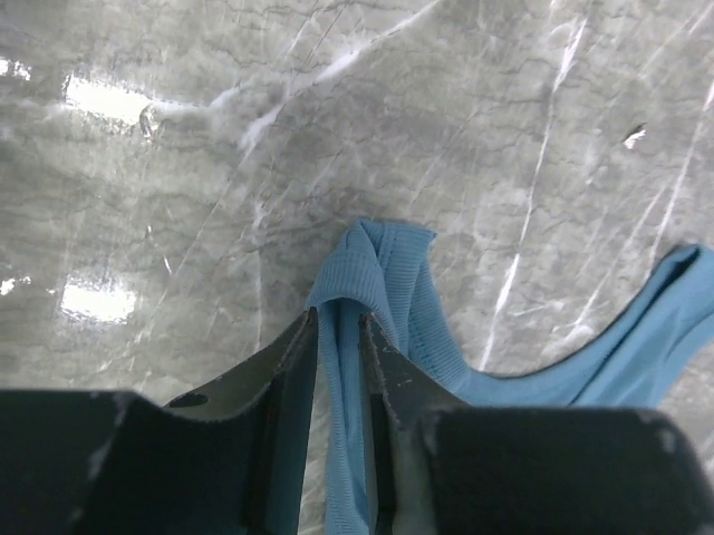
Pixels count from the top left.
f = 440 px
whats the distance to the ribbed cloth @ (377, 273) from the gripper fingers
Answer in cm. Roughly is fine. Just the number.

3

